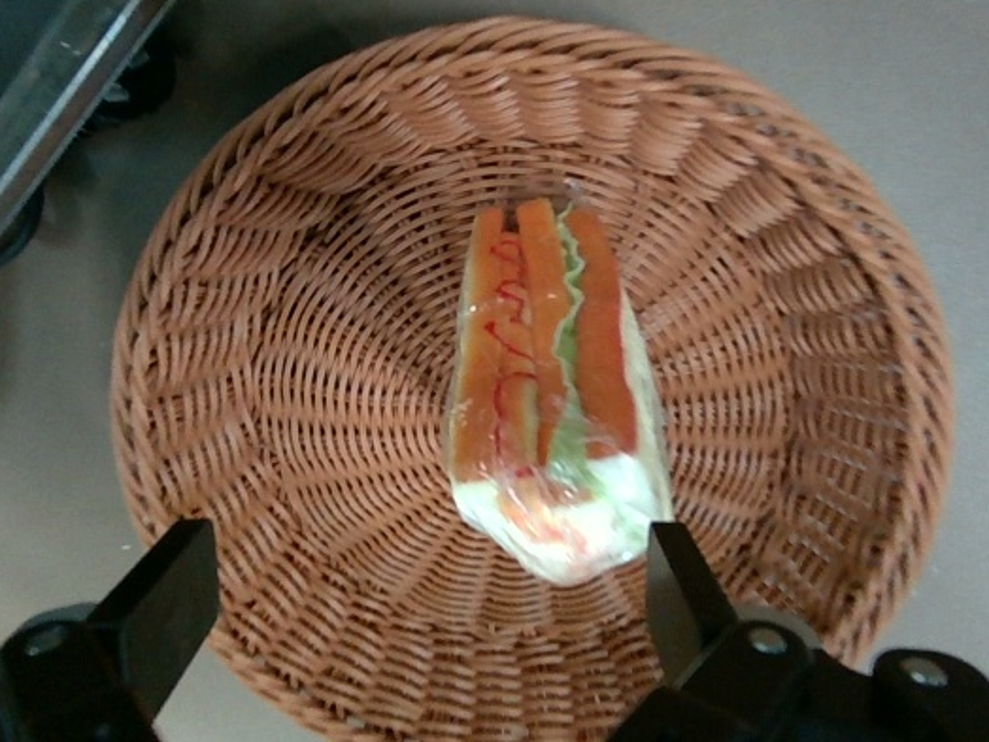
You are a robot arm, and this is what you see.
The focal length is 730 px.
From the middle of the image, which direction, left or right, should a sideways sweep go so that it reaches the border having never met the basket at x=263, y=327?
=> Right
To slide the basket at x=263, y=327 to the nearest side edge of the photo, which way should it move, right or left?
=> Left
